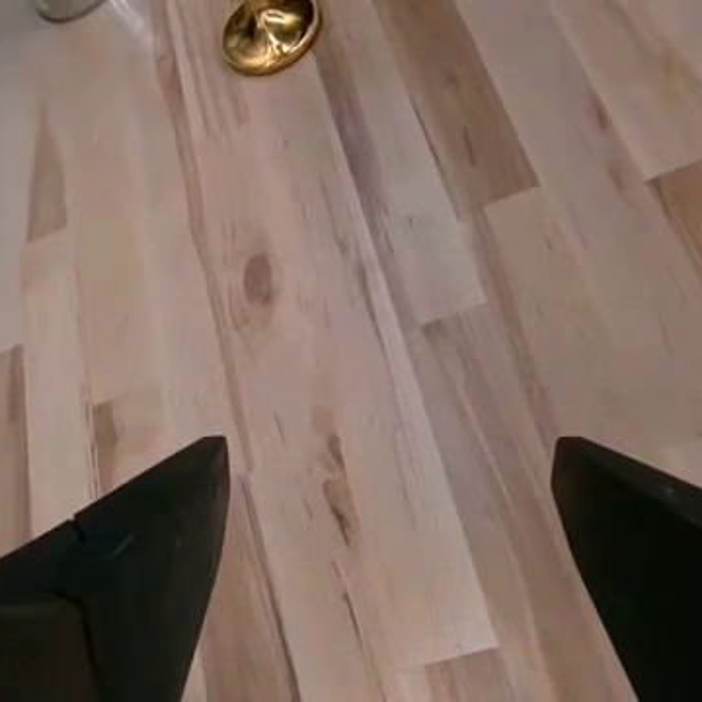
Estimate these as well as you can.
> Quick check: fingertips to the brass candle stick holder located at (x=260, y=51), along the approach axis, how far?
a. 19 cm
b. 61 cm
c. 34 cm
c.
> How big is the sideways gap from the hand to the brass candle stick holder located at (x=260, y=51), and which way?
a. right: 6 cm
b. left: 6 cm
b.
